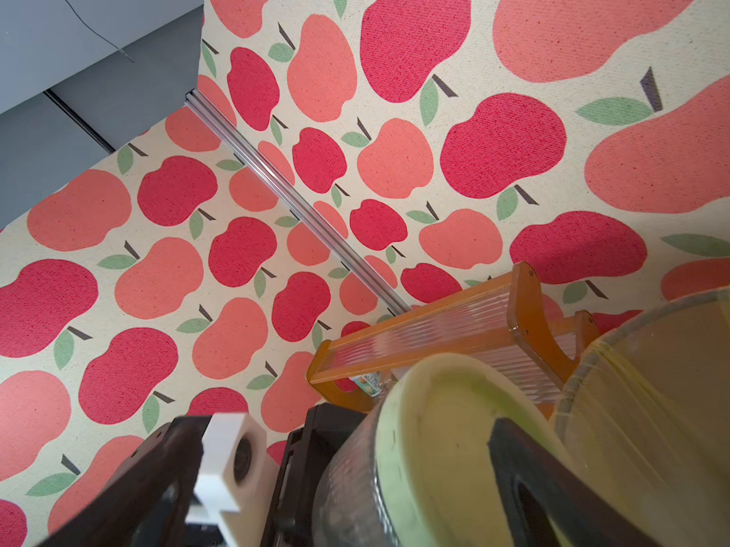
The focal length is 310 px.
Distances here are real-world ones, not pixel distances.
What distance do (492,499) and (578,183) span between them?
0.465m

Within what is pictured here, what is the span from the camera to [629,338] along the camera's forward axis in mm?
286

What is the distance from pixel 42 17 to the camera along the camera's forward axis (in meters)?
1.338

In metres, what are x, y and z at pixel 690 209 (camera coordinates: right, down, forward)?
(0.397, -0.073, 0.406)

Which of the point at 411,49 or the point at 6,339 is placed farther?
the point at 6,339

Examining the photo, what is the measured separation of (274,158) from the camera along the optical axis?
31.35 inches

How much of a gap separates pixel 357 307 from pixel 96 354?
0.621 m

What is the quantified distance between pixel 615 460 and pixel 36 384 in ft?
2.864

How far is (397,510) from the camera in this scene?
9.7 centimetres

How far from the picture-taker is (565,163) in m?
0.442

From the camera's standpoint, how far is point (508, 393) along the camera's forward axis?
5.28 inches

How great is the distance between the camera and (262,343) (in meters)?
0.759

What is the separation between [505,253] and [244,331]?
606mm

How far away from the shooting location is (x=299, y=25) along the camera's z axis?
1.661 ft

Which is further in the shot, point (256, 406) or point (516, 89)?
point (256, 406)

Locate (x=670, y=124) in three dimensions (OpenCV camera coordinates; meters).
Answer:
(0.335, -0.154, 0.360)

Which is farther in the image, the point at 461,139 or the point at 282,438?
the point at 282,438
